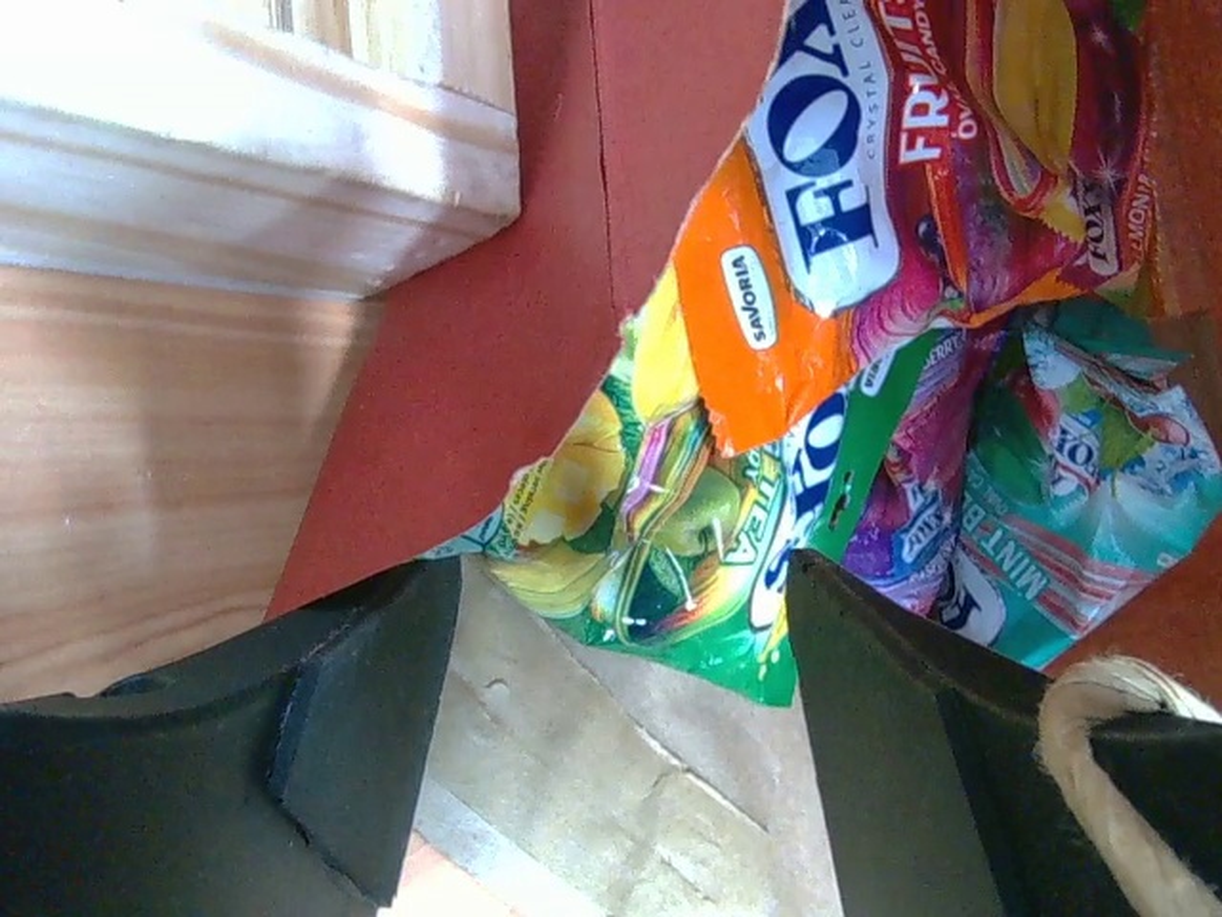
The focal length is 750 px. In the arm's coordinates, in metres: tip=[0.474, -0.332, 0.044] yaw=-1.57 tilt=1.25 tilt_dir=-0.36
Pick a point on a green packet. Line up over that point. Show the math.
Green packet: at (652, 543)
Spot straight below the gripper: (607, 558)
Error right in the image ≈ 0.013 m
Error up in the image ≈ 0.004 m
Image right, in the arm's axes = (cos(yaw), sin(yaw)) = (cos(-1.57), sin(-1.57)) = (0.001, -1.000)
Image up, in the arm's axes = (-sin(yaw), cos(yaw)) = (1.000, 0.001)
Move = error right × image right + error up × image up = 0.013 × (0.001, -1.000) + 0.004 × (1.000, 0.001) = (0.004, -0.013) m
Goal = tip + move = (0.474, -0.332) + (0.004, -0.013) = (0.478, -0.345) m
Distance to move = √(0.004² + (-0.013)²) = 0.014 m
Lined up to begin with (within 0.02 m)? 0.014 < 0.02, so yes
